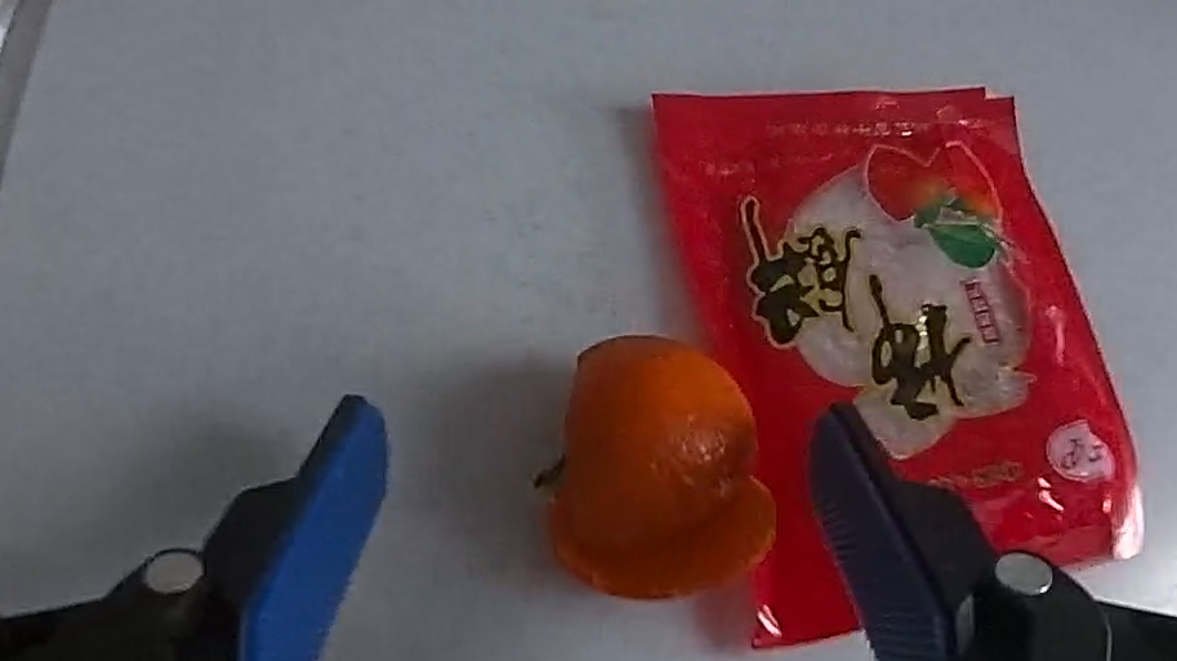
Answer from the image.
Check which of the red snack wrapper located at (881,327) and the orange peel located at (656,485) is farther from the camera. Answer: red snack wrapper
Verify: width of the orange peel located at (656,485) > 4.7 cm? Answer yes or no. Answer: no
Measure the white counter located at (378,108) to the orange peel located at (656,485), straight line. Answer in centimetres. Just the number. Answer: 10.9
